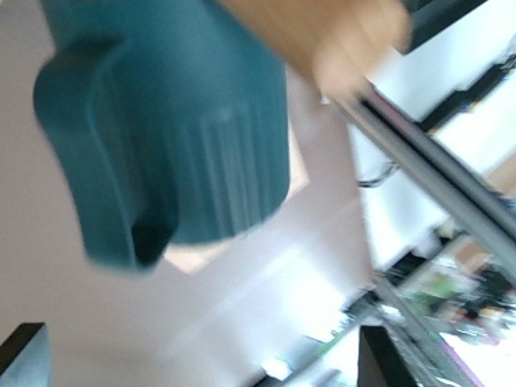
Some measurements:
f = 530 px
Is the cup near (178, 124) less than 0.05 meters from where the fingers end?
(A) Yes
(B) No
(B)
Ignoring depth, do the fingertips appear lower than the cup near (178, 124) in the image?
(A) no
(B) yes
(B)
